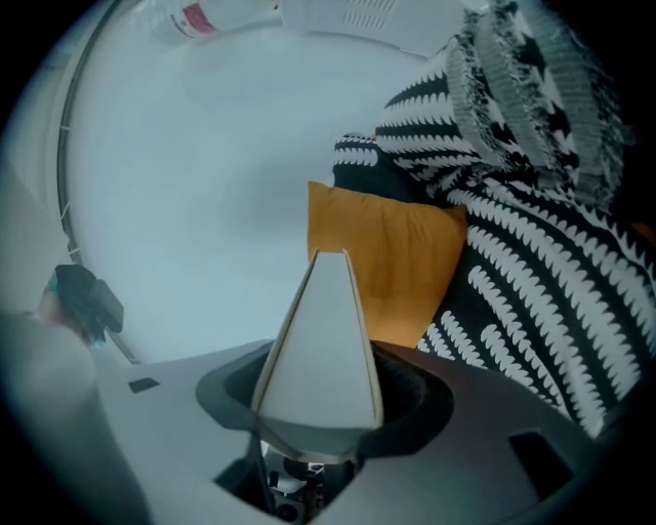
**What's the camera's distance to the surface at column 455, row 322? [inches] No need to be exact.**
11 inches

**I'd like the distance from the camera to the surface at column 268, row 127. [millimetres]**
356 millimetres

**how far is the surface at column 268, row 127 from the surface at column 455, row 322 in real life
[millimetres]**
716 millimetres

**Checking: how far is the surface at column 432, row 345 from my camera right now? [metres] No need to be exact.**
0.34 metres

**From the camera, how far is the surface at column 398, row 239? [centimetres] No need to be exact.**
29 centimetres

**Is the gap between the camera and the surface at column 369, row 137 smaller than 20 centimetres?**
No

